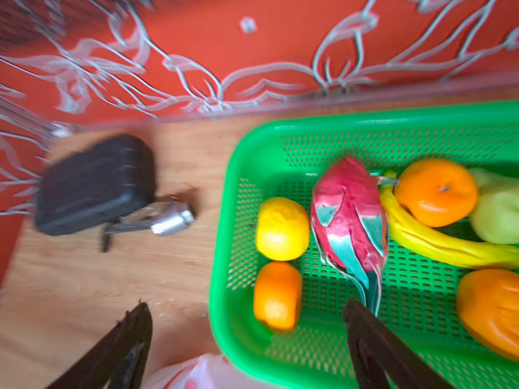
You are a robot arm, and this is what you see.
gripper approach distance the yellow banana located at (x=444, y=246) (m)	0.128
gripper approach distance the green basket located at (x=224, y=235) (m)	0.152
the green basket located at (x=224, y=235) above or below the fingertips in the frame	above
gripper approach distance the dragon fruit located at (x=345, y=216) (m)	0.136
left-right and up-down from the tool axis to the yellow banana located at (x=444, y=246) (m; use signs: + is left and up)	(-0.212, -0.071)
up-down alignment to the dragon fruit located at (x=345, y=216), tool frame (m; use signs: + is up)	-0.040
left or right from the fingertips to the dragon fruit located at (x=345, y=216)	right
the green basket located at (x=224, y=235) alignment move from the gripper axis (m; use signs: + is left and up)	(0.033, -0.077)
